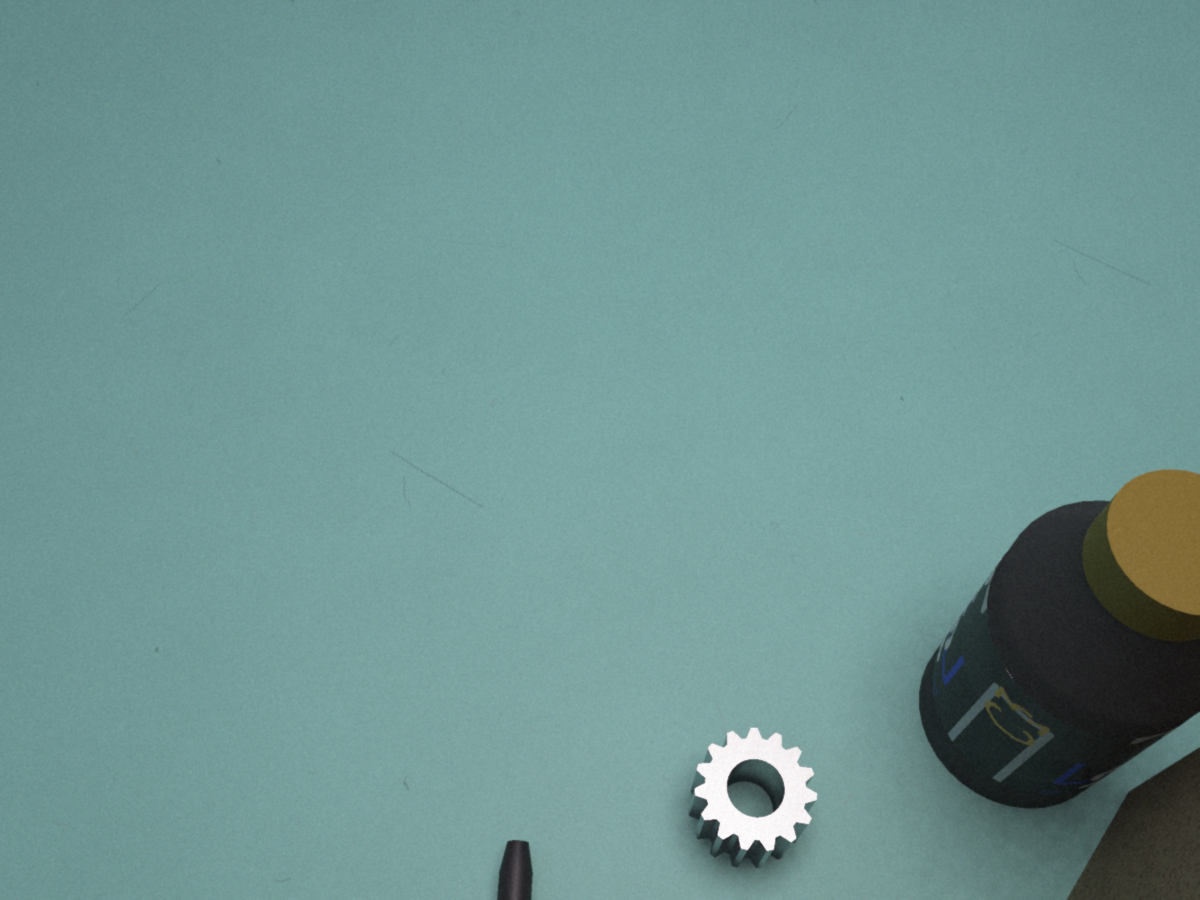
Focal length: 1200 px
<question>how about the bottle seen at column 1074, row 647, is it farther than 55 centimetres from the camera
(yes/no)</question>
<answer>no</answer>
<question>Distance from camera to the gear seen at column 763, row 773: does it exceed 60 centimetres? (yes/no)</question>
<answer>no</answer>
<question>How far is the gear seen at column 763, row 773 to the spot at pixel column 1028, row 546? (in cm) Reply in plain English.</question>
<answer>My estimate is 8.8 centimetres.</answer>
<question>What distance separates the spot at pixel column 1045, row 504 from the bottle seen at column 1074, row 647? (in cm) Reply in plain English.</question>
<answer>Just about 11.6 centimetres.</answer>
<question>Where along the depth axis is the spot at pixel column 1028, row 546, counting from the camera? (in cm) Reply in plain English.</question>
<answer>It's about 25.2 centimetres away.</answer>
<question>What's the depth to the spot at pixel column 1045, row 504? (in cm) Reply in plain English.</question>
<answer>34.5 centimetres or so.</answer>
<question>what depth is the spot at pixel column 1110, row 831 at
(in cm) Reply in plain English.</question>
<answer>Close to 29.5 centimetres.</answer>
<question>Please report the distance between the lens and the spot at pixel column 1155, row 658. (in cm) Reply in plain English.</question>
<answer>Its depth is about 23.0 centimetres.</answer>
